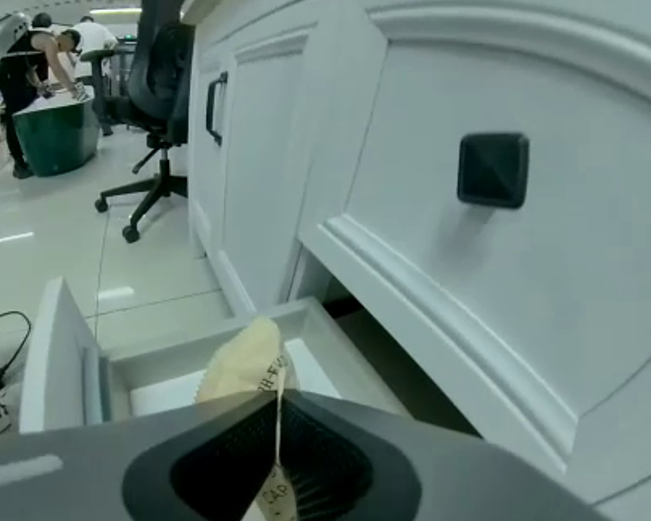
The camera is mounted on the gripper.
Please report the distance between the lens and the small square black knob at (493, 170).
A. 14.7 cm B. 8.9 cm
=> B. 8.9 cm
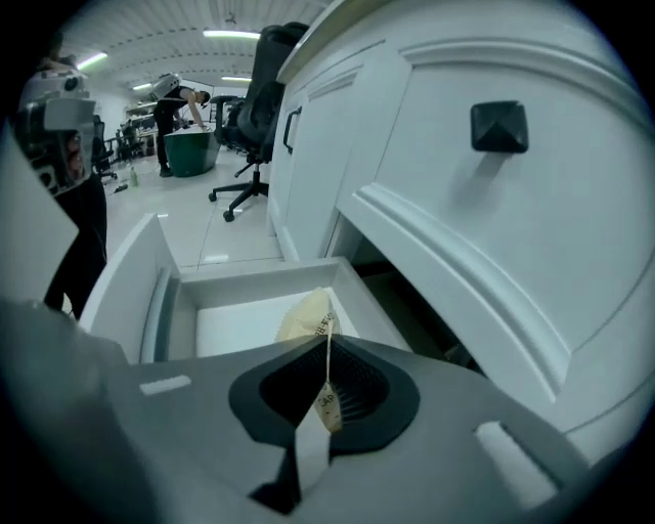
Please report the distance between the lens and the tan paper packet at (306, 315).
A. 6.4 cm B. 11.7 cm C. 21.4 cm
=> B. 11.7 cm
